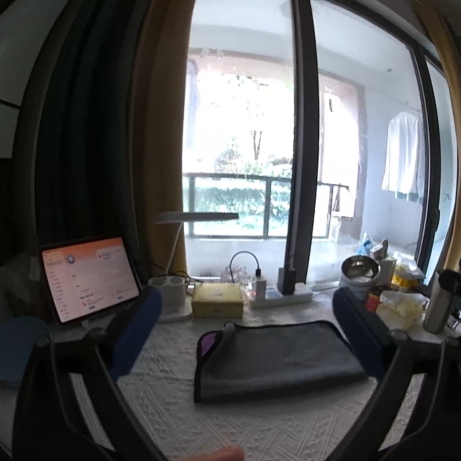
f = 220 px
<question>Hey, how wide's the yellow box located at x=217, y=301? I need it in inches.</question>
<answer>4.6in, roughly.</answer>
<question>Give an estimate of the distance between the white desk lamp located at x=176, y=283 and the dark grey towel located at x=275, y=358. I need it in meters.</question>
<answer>They're about 0.297m apart.</answer>
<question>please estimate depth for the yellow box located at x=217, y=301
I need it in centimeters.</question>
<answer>Its depth is about 46.8cm.</answer>
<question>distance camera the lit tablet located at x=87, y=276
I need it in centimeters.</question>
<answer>Estimated at 39.3cm.</answer>
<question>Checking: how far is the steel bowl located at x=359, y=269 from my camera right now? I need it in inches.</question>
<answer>Estimated at 22.3in.</answer>
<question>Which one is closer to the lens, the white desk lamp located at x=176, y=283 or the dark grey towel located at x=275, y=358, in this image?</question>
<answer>Closer: the dark grey towel</answer>
